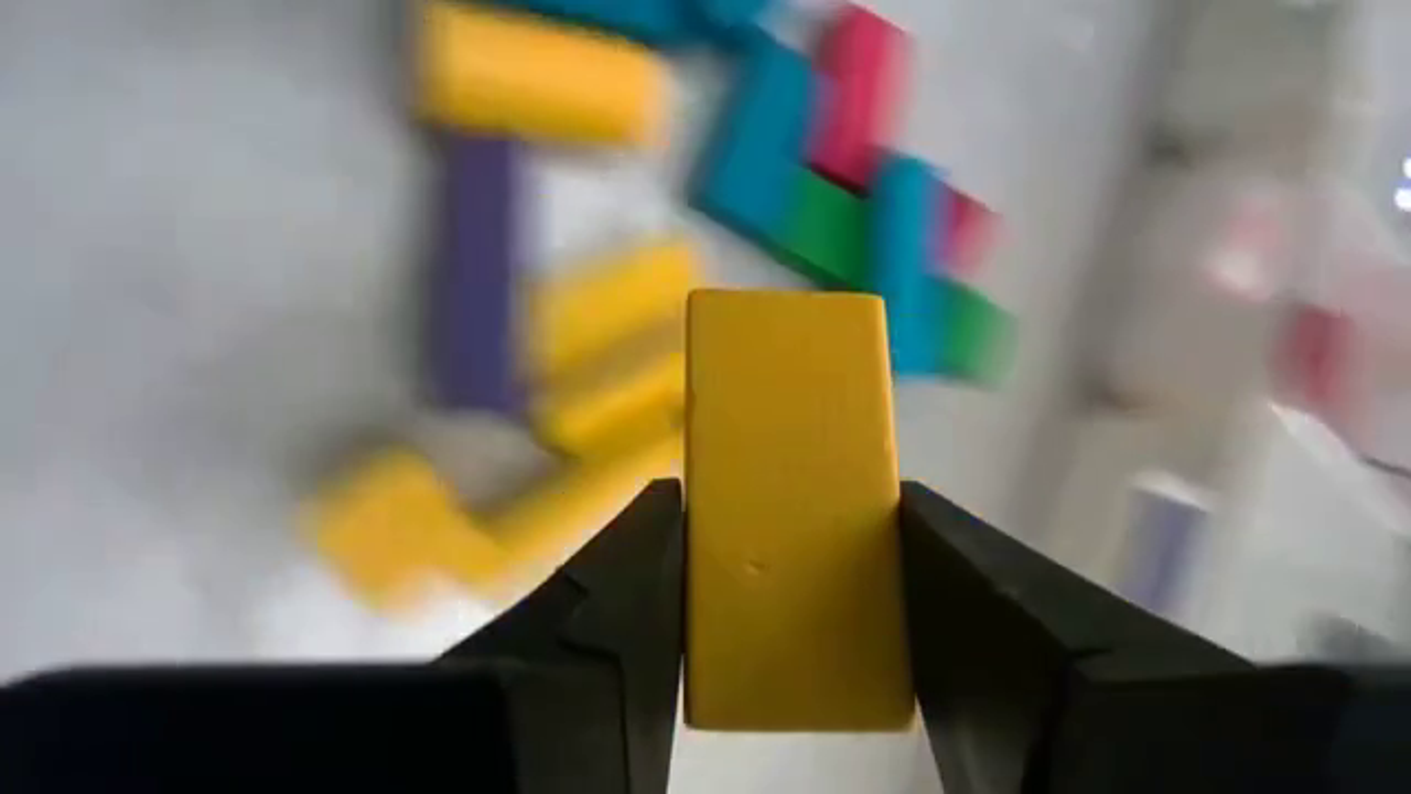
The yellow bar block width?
roughly 2.8 centimeters
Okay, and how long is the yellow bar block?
roughly 5.8 centimeters
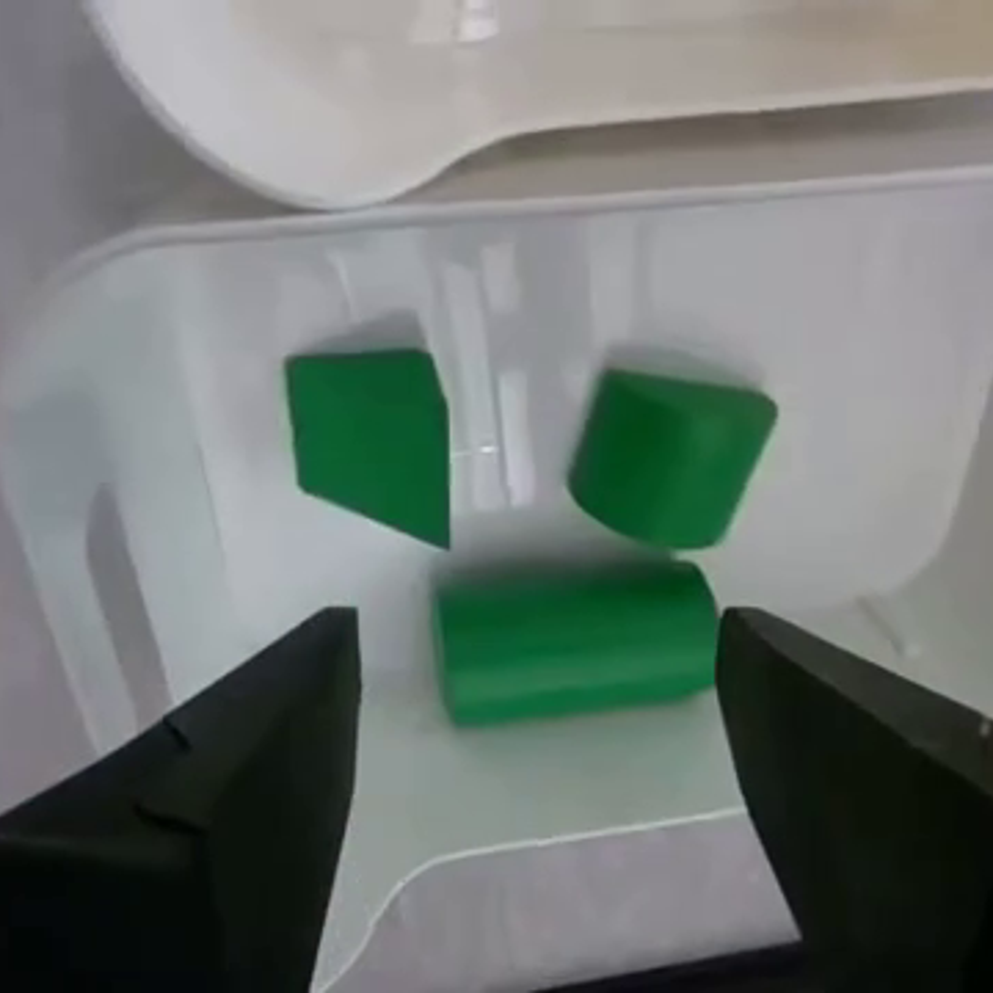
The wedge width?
roughly 3.2 centimeters
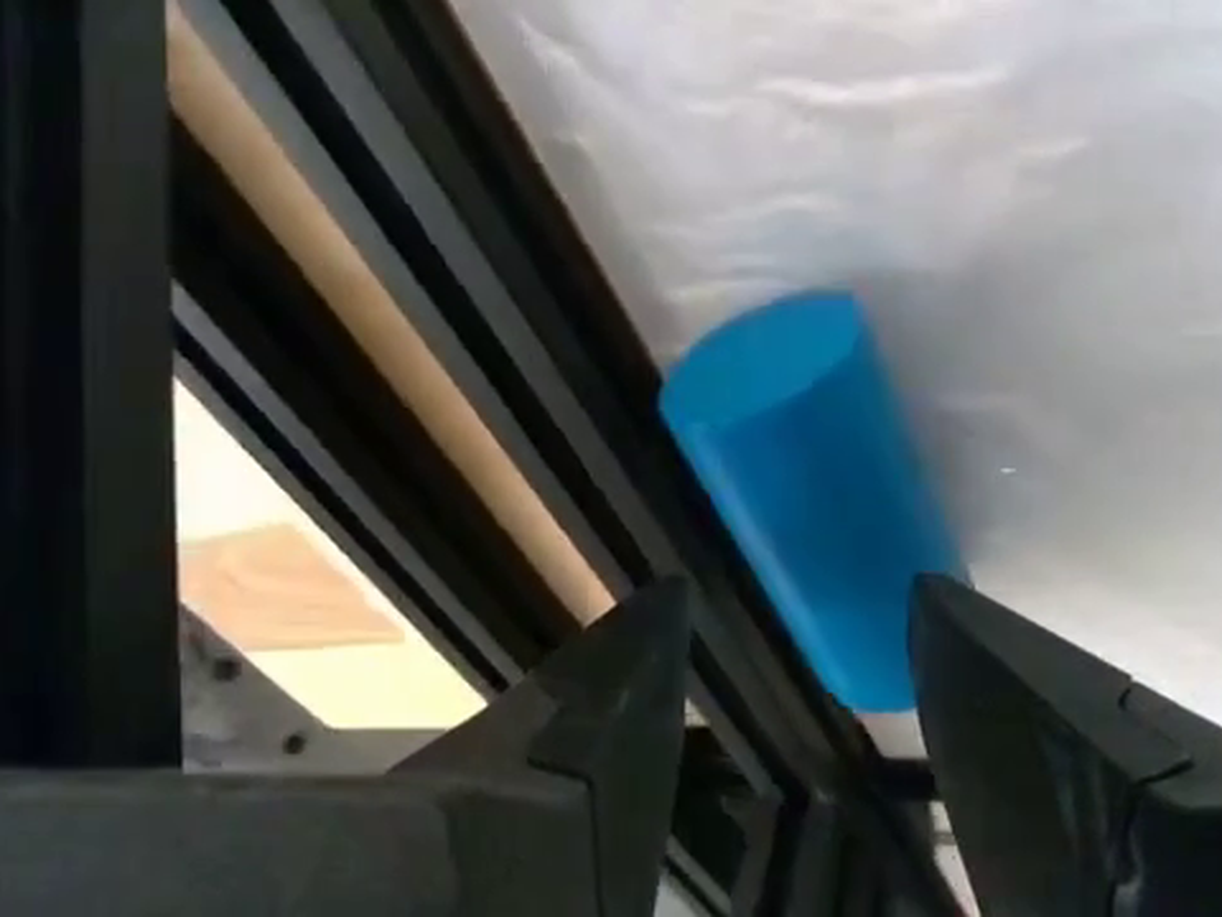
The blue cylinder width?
roughly 2.7 centimeters
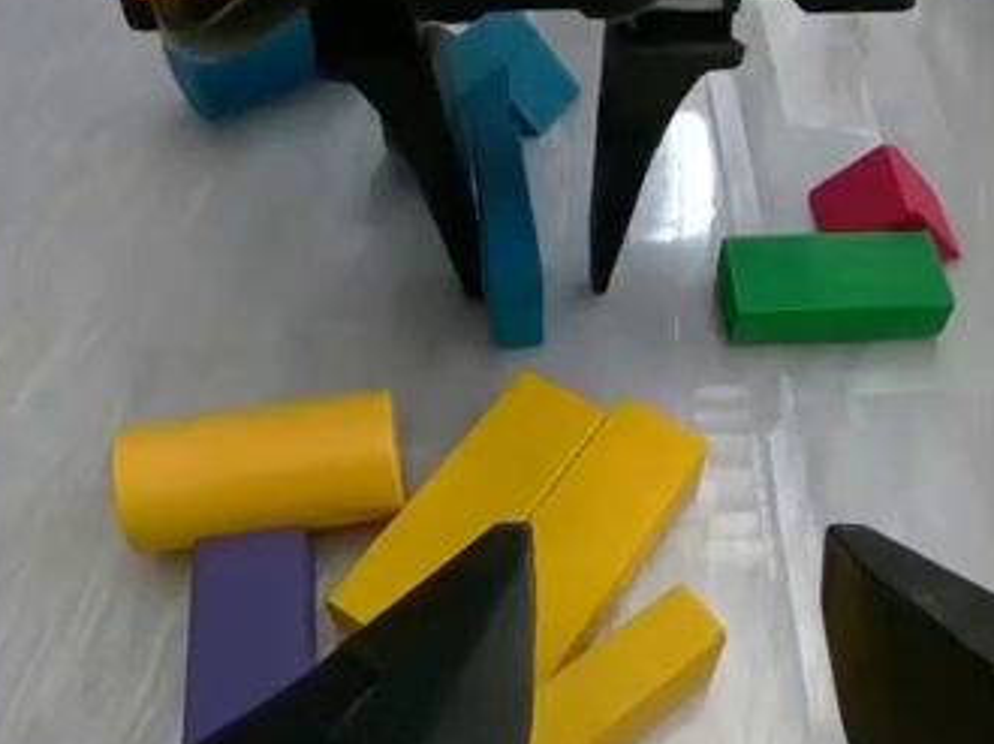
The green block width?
roughly 3.2 centimeters
